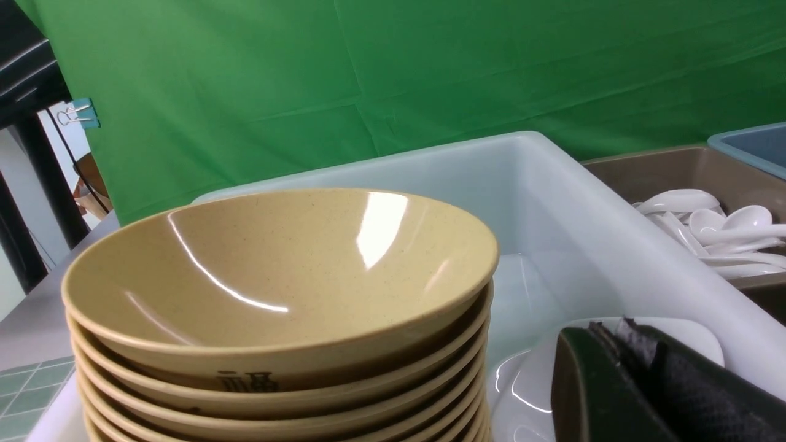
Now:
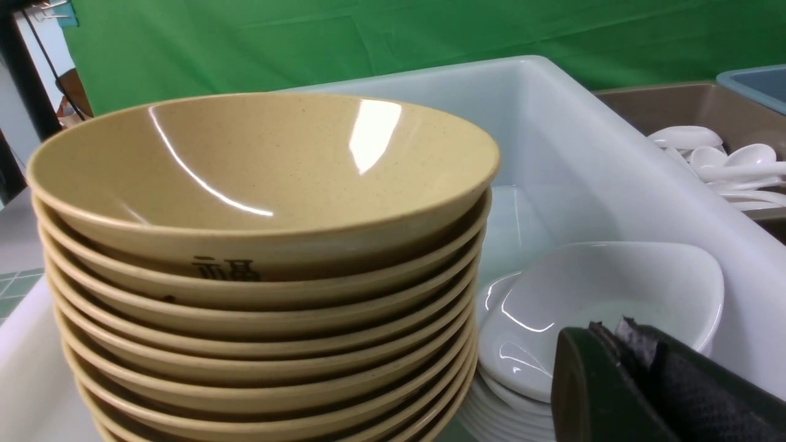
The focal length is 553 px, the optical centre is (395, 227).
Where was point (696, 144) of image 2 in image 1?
[694, 207]
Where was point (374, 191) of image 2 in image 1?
[383, 280]
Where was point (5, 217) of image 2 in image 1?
[27, 308]
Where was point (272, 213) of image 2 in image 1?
[287, 308]
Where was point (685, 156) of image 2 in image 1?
[683, 219]
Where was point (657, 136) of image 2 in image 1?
[656, 200]
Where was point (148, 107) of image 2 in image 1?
[168, 213]
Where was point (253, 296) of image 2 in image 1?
[273, 405]
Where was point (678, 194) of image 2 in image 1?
[674, 270]
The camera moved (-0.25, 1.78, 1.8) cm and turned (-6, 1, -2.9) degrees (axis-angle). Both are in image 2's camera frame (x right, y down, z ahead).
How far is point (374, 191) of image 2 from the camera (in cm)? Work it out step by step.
In image 1: (383, 280)
Lens distortion: small
Without the rotation = (383, 280) rotated by (6, -1, 2.9) degrees = (372, 221)
Shift in y = 221 − 191 = 30 px
Pixels from centre = 221 − 227 = -6 px
Depth = (focal length × move down − pixels from centre × move ahead) / shift = (553 × 1.78 − (-6) × 1.8) / 30 = (984.34 − (-10.8)) / 30 = 995.14 / 30 = 33.2 cm
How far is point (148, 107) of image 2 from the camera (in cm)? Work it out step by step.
In image 1: (168, 213)
Lens distortion: small
Without the rotation = (168, 213) rotated by (6, -1, 2.9) degrees = (157, 142)
Shift in y = 142 − 107 = 35 px
Pixels from centre = 142 − 227 = -85 px
Depth = (focal length × move down − pixels from centre × move ahead) / shift = (553 × 1.78 − (-85) × 1.8) / 35 = (984.34 − (-153)) / 35 = 1137.34 / 35 = 32.5 cm
